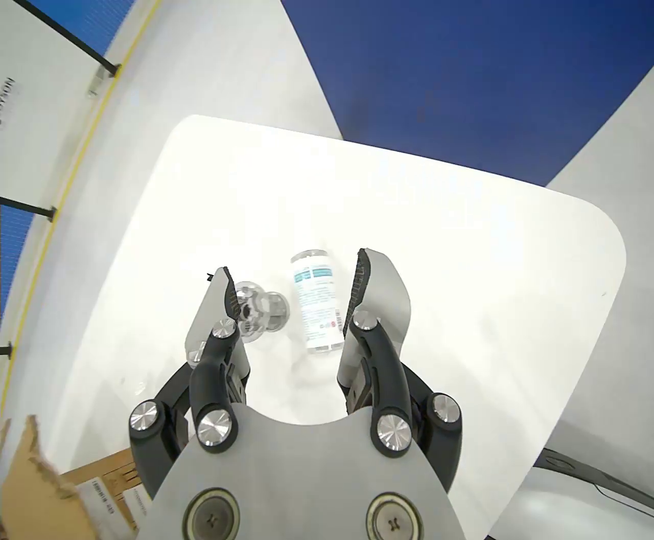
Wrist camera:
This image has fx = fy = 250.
Depth comparison of the bottle at (315, 307) and the spot at (86, 110): the farther is the spot at (86, 110).
Depth comparison of the spot at (63, 52) and the spot at (409, 230): the farther is the spot at (63, 52).
Depth comparison of the spot at (341, 288) and the spot at (78, 62): the farther is the spot at (78, 62).
Depth comparison of the spot at (454, 458) and the spot at (313, 174): the farther is the spot at (313, 174).
Straight-line distance, the spot at (313, 174) to the spot at (454, 458): 28 centimetres.
Measured point to point, the bottle at (315, 307) and the spot at (409, 230) are 12 centimetres apart.
Between the spot at (341, 288) and the spot at (86, 110), the distance is 296 centimetres.
The spot at (63, 52) and the spot at (78, 62) sit about 12 centimetres from each other.
